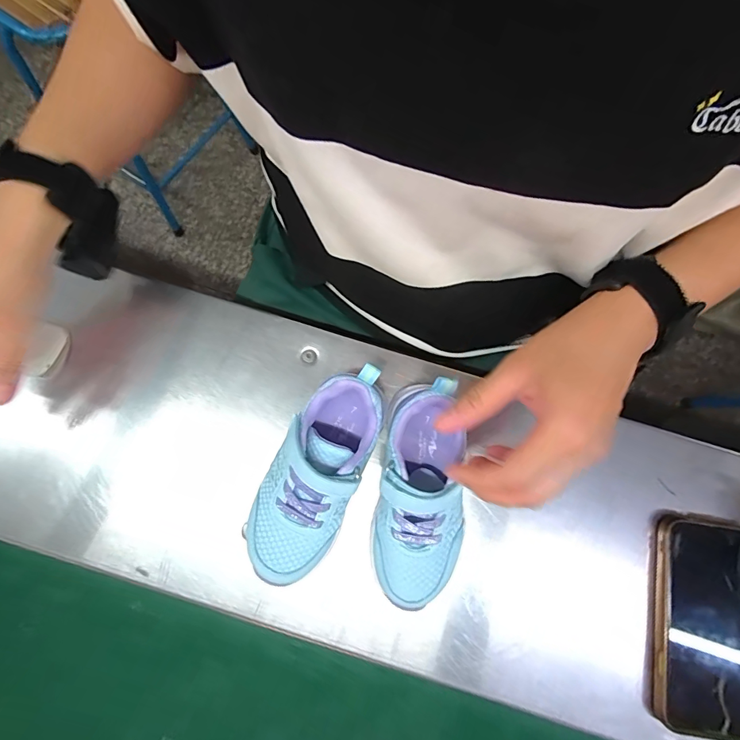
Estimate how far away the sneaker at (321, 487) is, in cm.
30.4
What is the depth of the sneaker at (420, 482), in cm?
30.3
